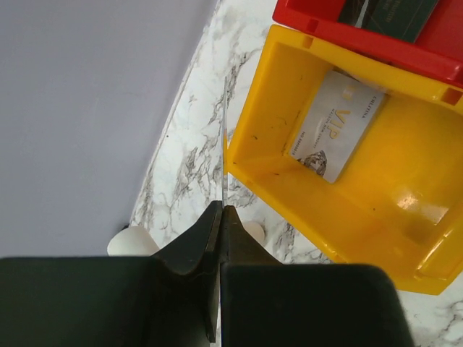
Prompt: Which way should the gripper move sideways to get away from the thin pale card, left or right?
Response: left

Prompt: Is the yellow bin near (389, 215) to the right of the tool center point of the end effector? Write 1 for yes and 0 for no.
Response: 1

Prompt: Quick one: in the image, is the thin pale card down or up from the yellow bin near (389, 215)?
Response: up

